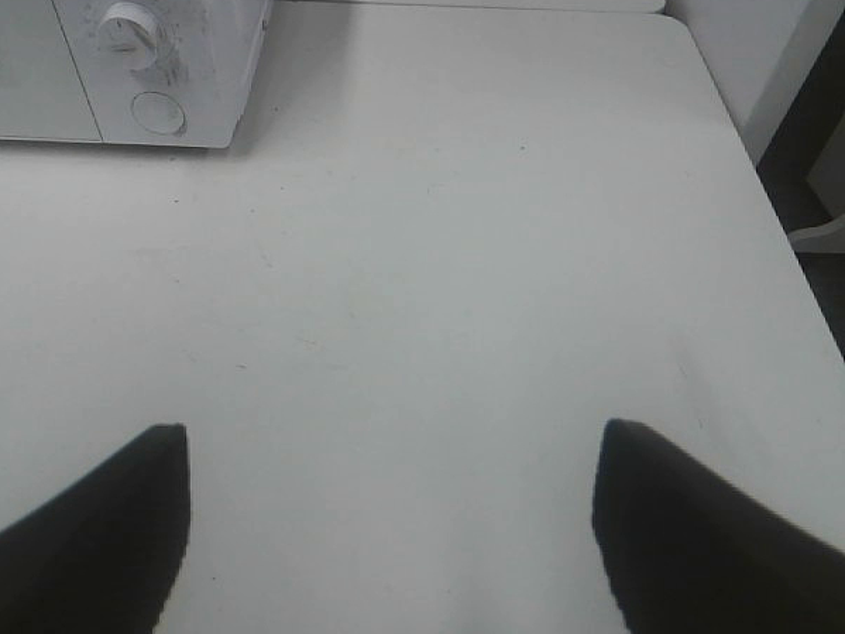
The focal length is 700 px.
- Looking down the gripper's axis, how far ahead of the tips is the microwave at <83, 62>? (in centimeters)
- Approx. 39.2 cm.
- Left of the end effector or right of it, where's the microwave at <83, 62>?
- I'm going with left.
